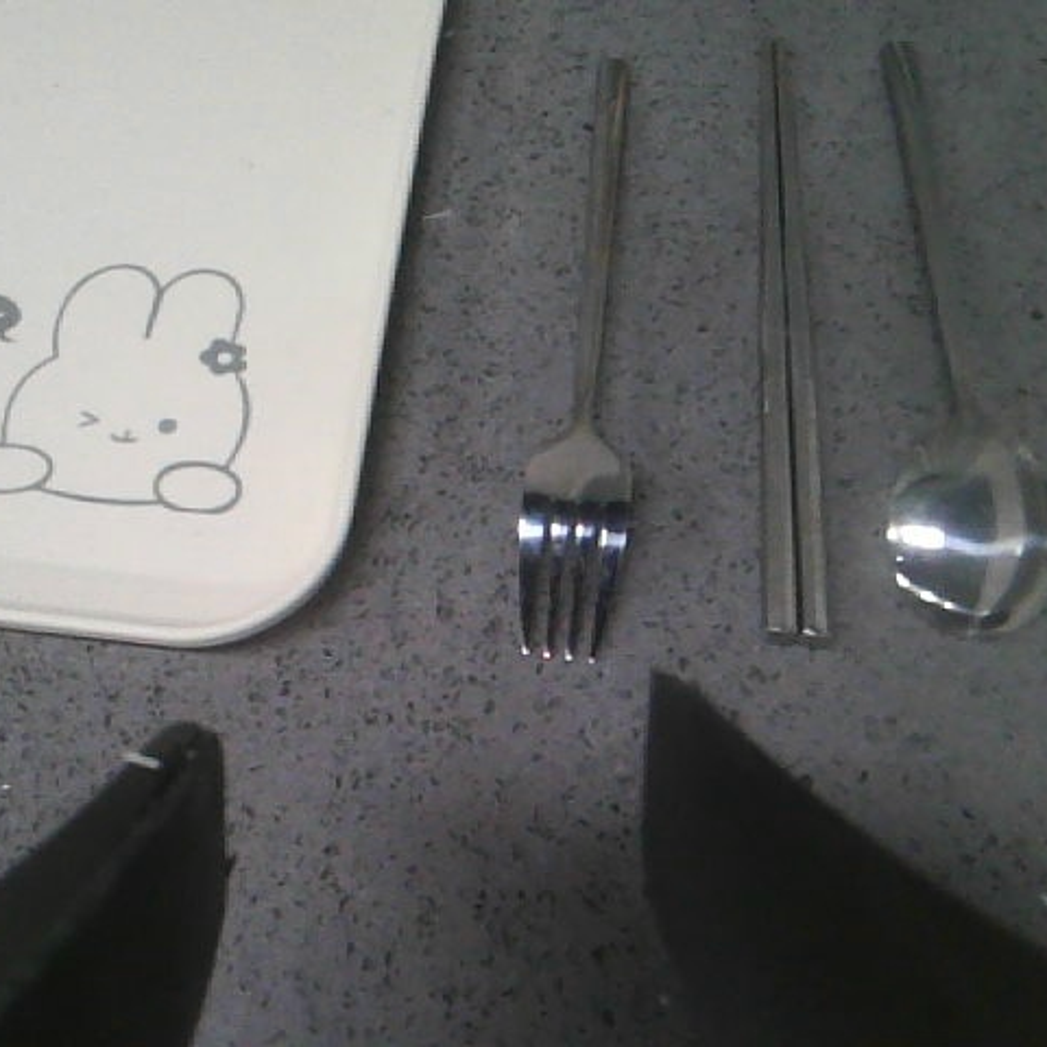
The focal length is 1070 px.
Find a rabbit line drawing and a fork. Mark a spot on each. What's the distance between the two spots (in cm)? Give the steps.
Rabbit line drawing: pixel (131, 415), depth ≈ 26.6 cm
Fork: pixel (579, 485), depth ≈ 24.6 cm
Gap across the image ≈ 10.9 cm
Depth gap = 26.6 - 24.6 = 2.0 cm
Distance = √(gap across the image² + depth gap²) = √(10.9² + 2.0²) = 11.1 cm
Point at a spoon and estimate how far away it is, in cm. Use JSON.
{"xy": [976, 507], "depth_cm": 24.4}
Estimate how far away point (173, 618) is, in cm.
23.9
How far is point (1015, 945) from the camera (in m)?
0.07
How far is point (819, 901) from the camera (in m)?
0.08
